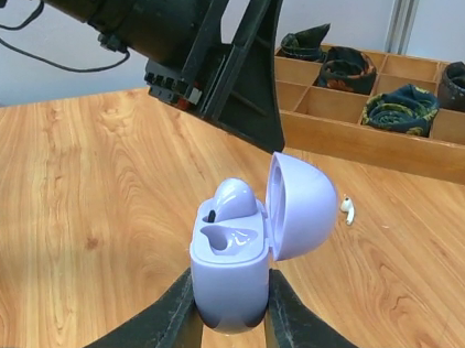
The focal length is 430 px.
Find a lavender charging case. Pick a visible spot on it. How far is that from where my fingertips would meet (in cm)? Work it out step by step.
Where the fingertips would meet: at (234, 279), depth ≈ 14.9 cm
Lavender charging case: at (230, 247), depth ≈ 11.2 cm
Forward = object depth − fingertip depth = 11.2 − 14.9 = -3.7 cm
Right of the fingertips ≈ 0.1 cm
Down from the fingertips ≈ -1.3 cm
Distance = √(forward² + right² + down²) = √((-3.7)² + 0.1² + (-1.3)²) = 3.9 cm
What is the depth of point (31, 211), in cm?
46.3
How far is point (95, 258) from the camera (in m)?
0.414
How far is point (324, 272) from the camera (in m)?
0.406
